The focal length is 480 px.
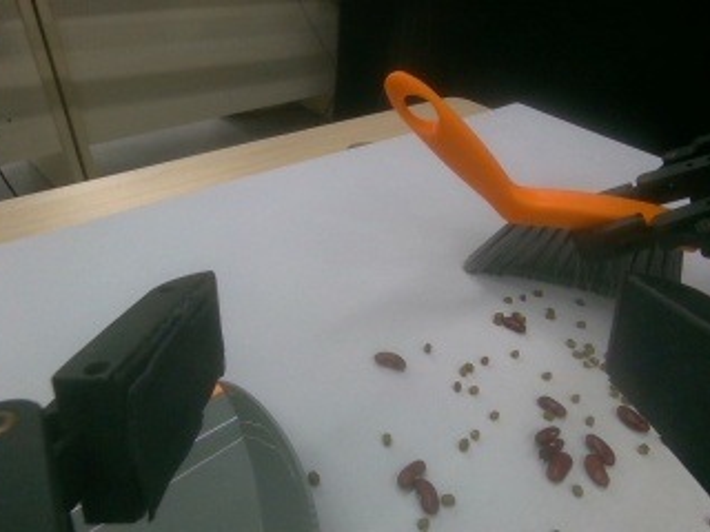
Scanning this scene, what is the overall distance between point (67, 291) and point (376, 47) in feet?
4.464

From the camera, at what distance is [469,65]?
4.073 ft

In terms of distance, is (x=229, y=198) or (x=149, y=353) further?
(x=229, y=198)

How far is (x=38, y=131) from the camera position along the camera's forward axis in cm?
122.1

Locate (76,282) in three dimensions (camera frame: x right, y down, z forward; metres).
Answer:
(-0.170, 0.010, 0.297)

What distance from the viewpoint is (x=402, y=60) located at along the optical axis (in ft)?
4.651

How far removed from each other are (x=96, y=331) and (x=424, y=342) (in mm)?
184

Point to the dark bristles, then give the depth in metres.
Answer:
(562, 258), 0.321 metres

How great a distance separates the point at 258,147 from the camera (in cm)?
51.1

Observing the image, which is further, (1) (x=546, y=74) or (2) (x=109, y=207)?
(1) (x=546, y=74)

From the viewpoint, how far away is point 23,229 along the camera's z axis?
0.366 m

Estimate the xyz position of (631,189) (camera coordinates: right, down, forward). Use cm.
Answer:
(16.6, -4.6, 28.4)

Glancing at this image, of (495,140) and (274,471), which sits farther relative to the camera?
(495,140)

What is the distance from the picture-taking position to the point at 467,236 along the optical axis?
372mm

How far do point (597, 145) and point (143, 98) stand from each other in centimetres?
124.7

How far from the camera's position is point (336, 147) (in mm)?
528

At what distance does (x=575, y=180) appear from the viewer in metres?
0.467

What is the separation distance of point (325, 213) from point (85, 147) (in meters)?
1.232
